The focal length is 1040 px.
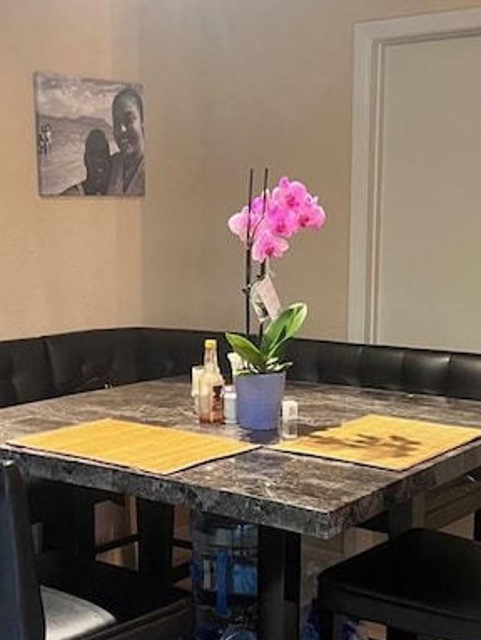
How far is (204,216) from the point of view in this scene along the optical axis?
14.6ft

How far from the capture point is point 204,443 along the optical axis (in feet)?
7.75

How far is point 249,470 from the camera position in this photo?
2122 mm

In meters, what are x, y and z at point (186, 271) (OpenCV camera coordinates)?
(-0.23, -0.20, 4.43)

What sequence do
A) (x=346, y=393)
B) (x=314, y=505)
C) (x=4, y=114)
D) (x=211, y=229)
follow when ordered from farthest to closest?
(x=211, y=229), (x=4, y=114), (x=346, y=393), (x=314, y=505)

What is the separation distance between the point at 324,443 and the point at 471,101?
180 centimetres

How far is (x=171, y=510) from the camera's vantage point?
3036 mm

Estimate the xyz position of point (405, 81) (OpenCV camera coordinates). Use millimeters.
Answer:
(602, -870, 3857)

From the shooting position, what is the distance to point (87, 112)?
156 inches

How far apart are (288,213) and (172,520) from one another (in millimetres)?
1115

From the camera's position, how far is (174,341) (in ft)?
13.2

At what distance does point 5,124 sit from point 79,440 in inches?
66.8

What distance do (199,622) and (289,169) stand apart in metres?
1.99

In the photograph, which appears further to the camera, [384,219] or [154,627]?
[384,219]

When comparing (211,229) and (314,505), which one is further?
(211,229)

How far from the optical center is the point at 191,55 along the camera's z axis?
435cm

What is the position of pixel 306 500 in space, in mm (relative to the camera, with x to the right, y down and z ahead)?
(122, 334, 1900)

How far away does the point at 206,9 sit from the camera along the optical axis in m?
4.35

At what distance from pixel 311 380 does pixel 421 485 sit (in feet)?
5.52

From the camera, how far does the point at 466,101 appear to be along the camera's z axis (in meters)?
3.71

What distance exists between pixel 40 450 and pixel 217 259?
2236mm

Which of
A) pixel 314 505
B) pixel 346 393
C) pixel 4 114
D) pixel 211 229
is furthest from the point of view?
pixel 211 229
